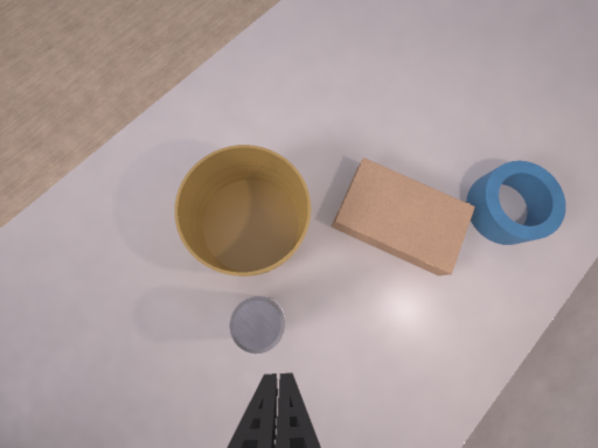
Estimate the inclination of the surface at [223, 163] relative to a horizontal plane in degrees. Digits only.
87
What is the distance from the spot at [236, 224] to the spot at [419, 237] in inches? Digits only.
10
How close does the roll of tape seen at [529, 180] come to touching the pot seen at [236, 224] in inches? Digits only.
10
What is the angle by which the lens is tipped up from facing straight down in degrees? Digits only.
13
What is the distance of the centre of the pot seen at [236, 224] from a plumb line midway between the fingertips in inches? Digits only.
5
